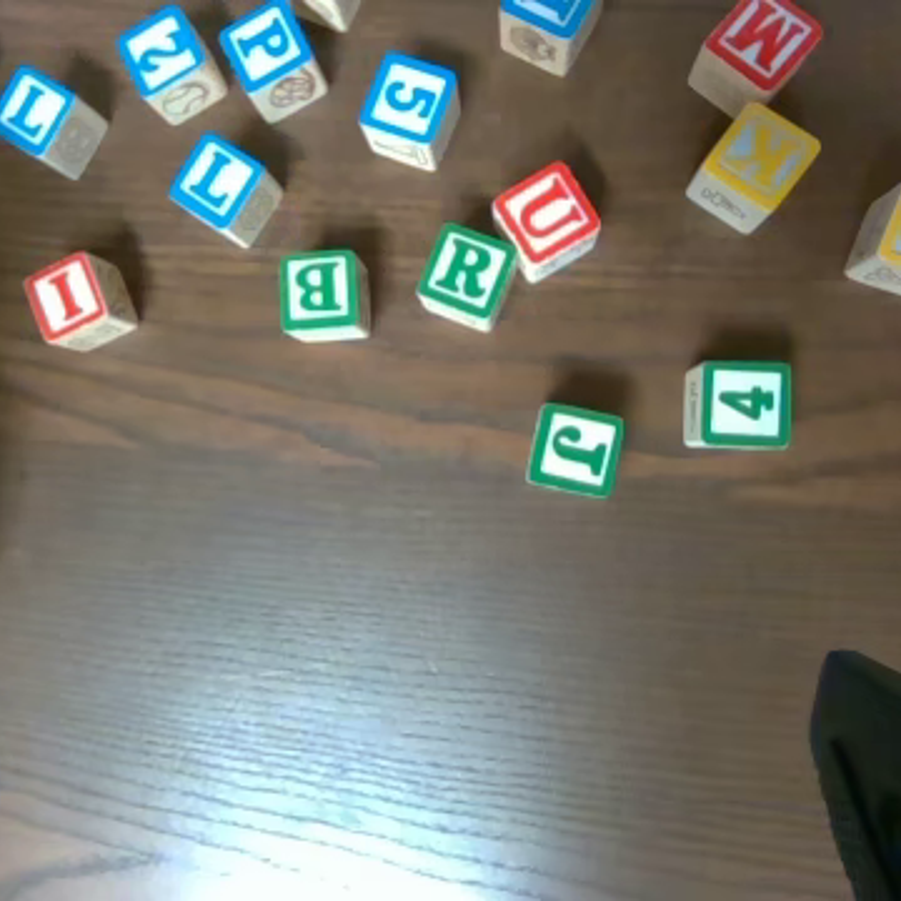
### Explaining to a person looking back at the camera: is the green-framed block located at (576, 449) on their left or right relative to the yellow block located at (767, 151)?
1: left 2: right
2

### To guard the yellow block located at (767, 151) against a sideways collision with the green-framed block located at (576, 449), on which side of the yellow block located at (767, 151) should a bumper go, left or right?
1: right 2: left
2

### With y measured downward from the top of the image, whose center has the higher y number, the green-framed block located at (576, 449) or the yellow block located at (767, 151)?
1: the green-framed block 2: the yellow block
1

